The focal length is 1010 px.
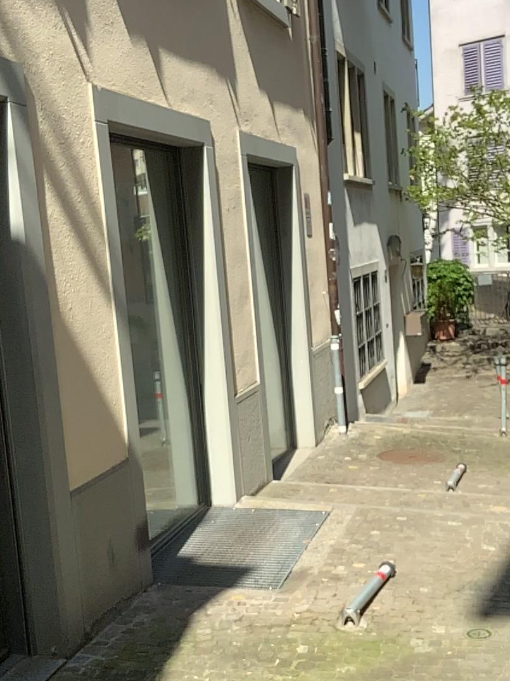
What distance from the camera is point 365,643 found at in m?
4.50

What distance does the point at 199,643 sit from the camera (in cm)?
471

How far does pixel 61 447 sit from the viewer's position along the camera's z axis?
4.68 m

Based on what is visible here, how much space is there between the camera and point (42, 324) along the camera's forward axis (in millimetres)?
4556

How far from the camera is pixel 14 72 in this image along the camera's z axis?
14.6ft

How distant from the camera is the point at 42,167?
4.66 metres
